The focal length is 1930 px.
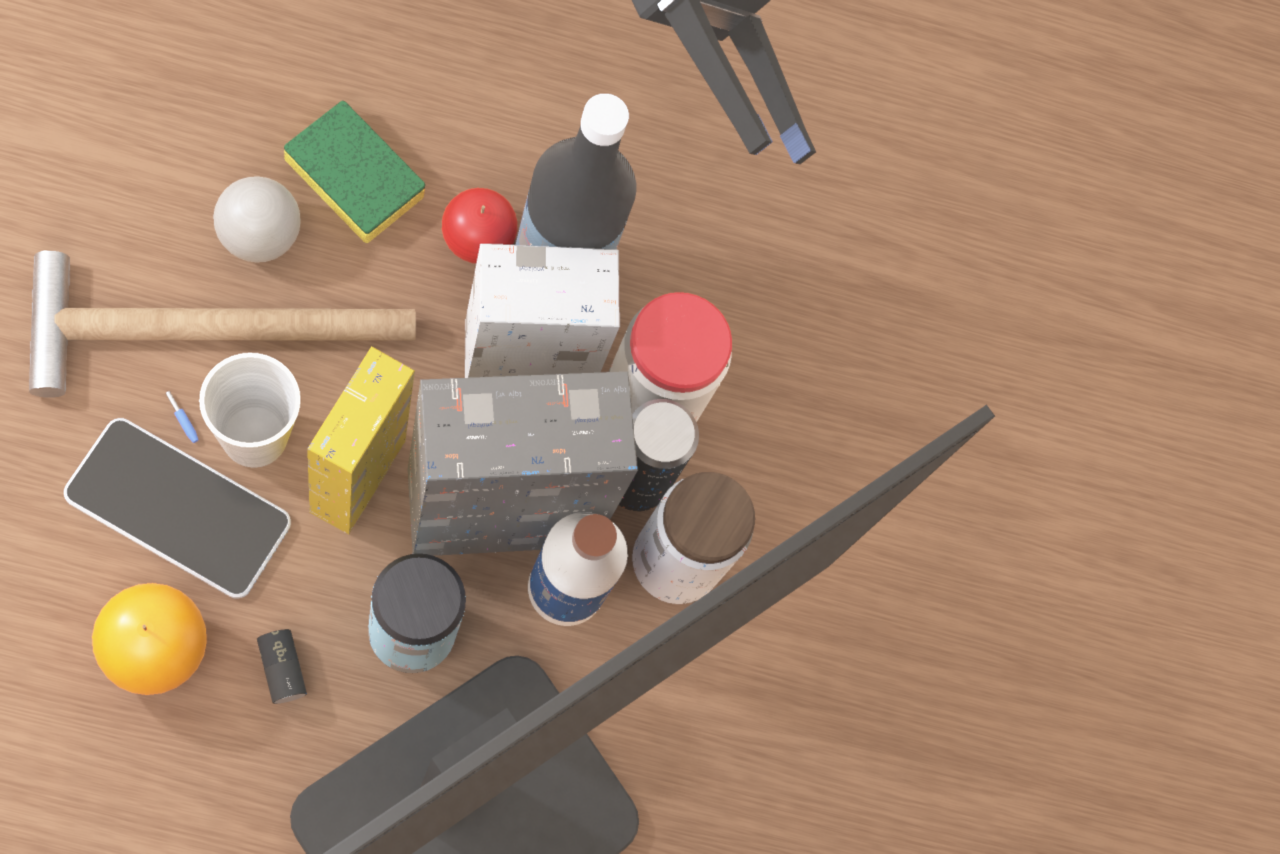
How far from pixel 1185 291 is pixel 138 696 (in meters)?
0.924

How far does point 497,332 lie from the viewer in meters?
1.403

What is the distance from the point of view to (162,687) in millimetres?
1385

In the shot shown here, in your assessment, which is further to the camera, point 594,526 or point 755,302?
point 755,302

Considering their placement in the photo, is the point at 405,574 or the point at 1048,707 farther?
the point at 1048,707

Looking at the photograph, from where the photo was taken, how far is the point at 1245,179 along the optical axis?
1700 mm

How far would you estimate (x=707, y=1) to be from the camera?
1.282m

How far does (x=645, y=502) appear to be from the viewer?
58.86 inches

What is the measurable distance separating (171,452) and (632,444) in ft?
1.282

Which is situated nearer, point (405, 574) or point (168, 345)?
point (405, 574)

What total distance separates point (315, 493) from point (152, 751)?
0.223 metres

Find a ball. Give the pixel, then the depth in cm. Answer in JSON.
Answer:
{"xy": [257, 219], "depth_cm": 148.0}

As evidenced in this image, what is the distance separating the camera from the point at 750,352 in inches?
62.21

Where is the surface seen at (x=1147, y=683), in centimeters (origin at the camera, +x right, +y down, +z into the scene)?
(40.7, 20.6, 155.0)

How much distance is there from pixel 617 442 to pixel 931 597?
366 mm

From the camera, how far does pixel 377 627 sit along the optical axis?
1365mm

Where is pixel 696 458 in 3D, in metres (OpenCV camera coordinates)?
(0.045, 0.025, 1.546)

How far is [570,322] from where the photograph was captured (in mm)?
1391

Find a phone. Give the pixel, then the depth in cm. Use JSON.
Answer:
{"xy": [178, 508], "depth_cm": 146.3}
